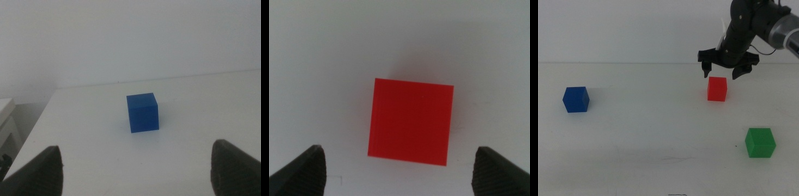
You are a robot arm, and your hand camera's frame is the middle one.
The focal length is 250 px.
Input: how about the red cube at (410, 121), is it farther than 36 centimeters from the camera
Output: no
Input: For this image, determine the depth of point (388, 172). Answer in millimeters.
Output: around 209 millimeters
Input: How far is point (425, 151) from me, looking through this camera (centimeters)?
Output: around 15.7 centimeters
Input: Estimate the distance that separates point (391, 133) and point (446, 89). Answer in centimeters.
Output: around 4.5 centimeters
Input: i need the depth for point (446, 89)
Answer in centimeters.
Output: around 15.4 centimeters
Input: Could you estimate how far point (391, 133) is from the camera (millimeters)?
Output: around 157 millimeters
